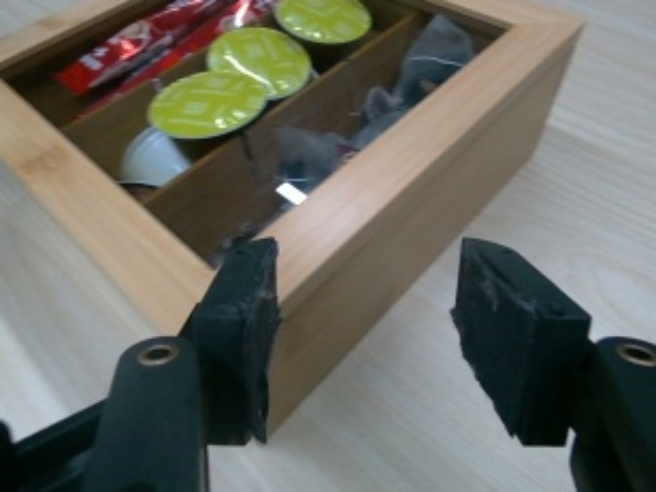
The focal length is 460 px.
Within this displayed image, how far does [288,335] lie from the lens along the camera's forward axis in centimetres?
15.8

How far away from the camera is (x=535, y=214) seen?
259mm

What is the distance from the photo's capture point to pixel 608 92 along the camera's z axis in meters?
0.317

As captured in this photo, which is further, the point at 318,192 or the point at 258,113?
the point at 258,113

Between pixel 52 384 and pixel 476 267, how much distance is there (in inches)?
8.47

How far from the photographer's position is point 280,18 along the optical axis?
25.1 centimetres

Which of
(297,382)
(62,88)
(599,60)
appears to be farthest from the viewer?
(599,60)

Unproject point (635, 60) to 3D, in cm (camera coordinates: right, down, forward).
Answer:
(22.6, -13.6, 33.6)

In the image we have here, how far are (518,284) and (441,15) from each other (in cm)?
20.1

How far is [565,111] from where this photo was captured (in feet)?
1.010

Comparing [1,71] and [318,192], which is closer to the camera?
[318,192]

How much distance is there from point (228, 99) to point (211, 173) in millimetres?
36

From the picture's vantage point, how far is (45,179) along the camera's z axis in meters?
0.175

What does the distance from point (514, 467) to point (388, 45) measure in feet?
0.682

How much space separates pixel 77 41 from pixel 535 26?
235mm

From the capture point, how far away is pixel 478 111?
18.3 cm

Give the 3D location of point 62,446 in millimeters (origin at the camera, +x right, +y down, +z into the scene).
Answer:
(-36, 27, 62)

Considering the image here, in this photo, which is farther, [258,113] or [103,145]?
[103,145]

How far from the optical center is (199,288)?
14.2 cm

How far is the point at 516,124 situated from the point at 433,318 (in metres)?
0.103

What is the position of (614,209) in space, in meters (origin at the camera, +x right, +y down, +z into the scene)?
(0.160, -0.020, 0.258)

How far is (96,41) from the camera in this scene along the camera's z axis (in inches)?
10.00

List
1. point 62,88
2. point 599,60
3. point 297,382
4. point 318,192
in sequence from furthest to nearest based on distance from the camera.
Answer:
1. point 599,60
2. point 62,88
3. point 297,382
4. point 318,192
